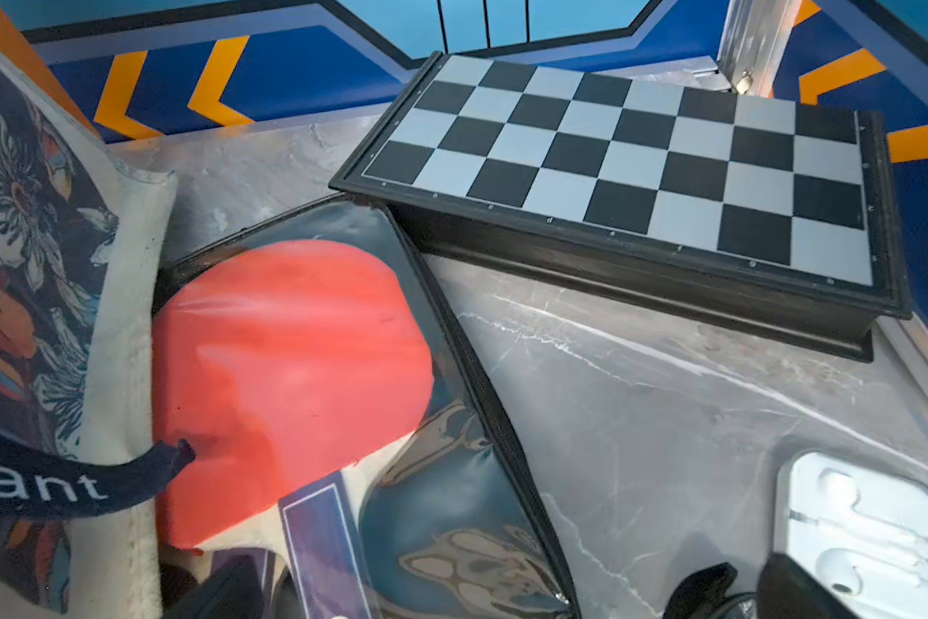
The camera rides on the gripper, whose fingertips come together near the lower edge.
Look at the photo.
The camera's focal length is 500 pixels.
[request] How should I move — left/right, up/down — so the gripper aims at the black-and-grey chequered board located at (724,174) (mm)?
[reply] 126 right / 16 up
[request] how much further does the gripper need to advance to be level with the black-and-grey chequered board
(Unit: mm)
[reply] 234
